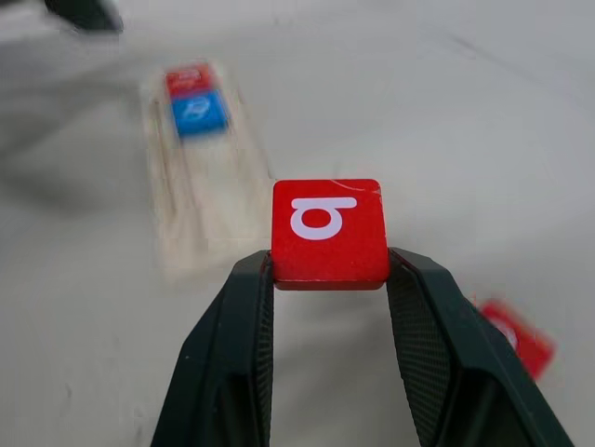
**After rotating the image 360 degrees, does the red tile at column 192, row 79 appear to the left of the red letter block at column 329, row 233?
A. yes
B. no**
A. yes

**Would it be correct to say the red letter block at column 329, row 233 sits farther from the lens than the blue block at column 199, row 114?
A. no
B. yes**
A. no

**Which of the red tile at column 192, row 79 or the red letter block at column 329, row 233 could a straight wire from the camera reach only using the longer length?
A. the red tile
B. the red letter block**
A. the red tile

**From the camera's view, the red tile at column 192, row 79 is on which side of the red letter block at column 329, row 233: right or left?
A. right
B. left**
B. left

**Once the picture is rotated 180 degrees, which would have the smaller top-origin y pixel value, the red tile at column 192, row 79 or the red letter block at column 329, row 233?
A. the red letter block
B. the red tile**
A. the red letter block

